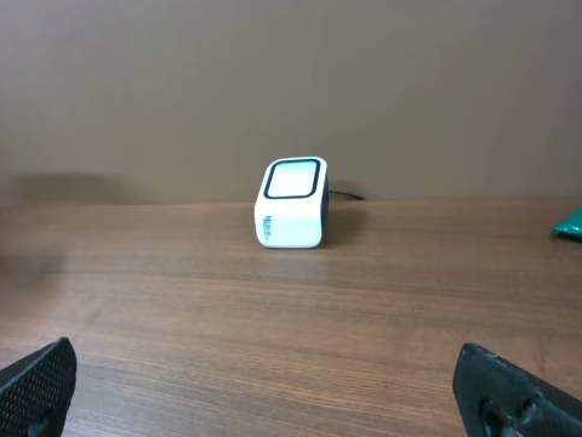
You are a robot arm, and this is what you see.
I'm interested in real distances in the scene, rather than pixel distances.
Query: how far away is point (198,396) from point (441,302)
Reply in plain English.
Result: The distance is about 245mm.
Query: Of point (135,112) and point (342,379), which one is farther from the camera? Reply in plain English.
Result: I think point (135,112).
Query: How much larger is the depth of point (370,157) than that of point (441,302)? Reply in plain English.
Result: Point (370,157) sits 212mm further back.
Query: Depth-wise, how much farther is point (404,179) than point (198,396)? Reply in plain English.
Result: Approximately 283mm.
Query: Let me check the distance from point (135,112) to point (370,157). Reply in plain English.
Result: My estimate is 413mm.
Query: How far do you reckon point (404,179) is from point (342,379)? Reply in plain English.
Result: Around 366mm.
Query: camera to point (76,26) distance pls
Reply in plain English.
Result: I'd say 631mm.
